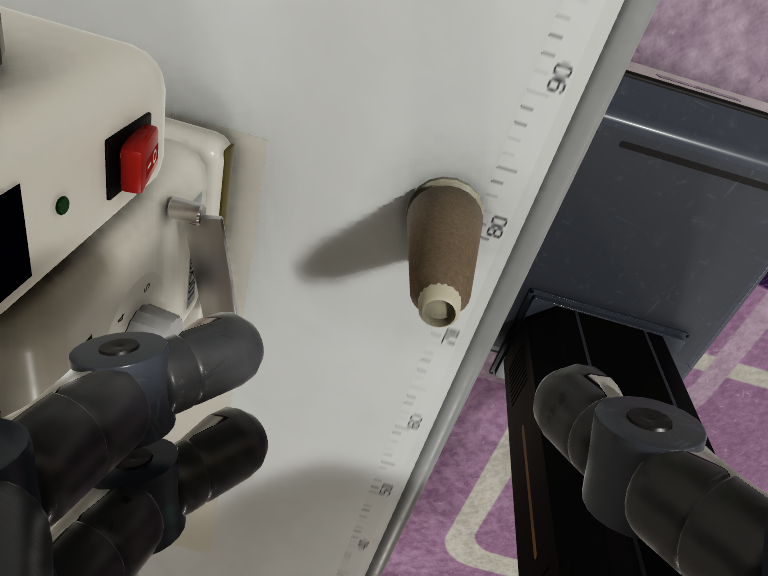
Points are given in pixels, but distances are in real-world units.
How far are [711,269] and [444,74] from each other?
78.3cm

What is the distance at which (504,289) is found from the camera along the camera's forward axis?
1.338 ft

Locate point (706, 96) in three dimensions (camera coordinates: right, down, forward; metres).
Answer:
(0.487, -0.289, 0.856)

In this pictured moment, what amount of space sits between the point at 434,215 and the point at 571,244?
66.4 cm

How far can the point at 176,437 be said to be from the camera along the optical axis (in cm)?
54.2

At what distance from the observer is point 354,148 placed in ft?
1.186

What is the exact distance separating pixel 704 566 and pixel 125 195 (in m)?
0.249

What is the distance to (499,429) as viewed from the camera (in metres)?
1.551

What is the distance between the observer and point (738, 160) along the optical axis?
2.709ft

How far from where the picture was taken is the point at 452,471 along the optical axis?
167.0 centimetres

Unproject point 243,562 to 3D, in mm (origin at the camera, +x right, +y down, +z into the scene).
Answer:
(-162, 317, 655)

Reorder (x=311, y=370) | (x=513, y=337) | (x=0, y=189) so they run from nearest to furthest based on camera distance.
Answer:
(x=0, y=189) < (x=311, y=370) < (x=513, y=337)

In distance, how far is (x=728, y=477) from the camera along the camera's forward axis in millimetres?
85

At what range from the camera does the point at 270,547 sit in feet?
2.069

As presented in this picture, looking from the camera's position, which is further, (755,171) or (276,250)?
(755,171)

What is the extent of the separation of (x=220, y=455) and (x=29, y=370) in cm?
15.0

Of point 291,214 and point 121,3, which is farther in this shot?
point 291,214

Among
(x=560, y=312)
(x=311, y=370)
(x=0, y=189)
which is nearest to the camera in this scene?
(x=0, y=189)

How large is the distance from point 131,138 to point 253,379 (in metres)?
0.289

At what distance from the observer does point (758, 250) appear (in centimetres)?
89.7

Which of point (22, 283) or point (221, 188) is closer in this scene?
point (22, 283)

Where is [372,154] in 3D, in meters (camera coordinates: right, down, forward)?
(-0.007, -0.085, 0.362)

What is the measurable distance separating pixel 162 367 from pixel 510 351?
97.7cm
